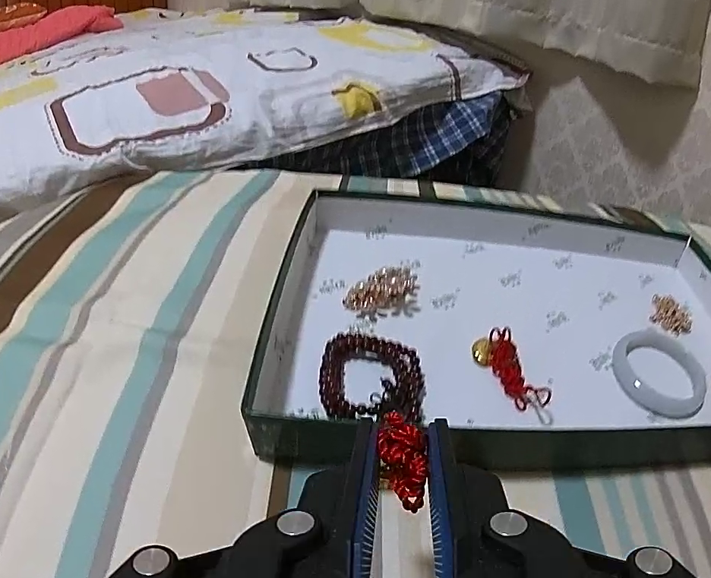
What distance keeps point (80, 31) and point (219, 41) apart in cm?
120.0

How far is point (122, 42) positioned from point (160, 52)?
17.16 inches

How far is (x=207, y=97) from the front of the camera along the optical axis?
63.1 centimetres

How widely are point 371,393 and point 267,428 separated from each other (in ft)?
0.22

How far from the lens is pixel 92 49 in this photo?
1019 millimetres

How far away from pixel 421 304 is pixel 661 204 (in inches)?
32.31

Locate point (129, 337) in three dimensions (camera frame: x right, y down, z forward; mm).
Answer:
(-139, 28, 263)

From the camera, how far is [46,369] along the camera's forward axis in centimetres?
23.7

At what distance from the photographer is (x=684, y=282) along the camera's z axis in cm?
33.8

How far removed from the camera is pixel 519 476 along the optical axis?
0.20 metres

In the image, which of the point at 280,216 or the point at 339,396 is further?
the point at 280,216

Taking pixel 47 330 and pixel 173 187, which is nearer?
pixel 47 330

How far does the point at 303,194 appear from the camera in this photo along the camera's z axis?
17.34 inches

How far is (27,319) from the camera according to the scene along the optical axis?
27.1 cm

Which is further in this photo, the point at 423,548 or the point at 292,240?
the point at 292,240

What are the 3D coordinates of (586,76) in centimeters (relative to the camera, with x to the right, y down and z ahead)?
(47.7, -46.4, 83.6)

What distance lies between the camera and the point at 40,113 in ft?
1.72

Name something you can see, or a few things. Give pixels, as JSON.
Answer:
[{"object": "red knotted cord ornament", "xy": [402, 456]}]
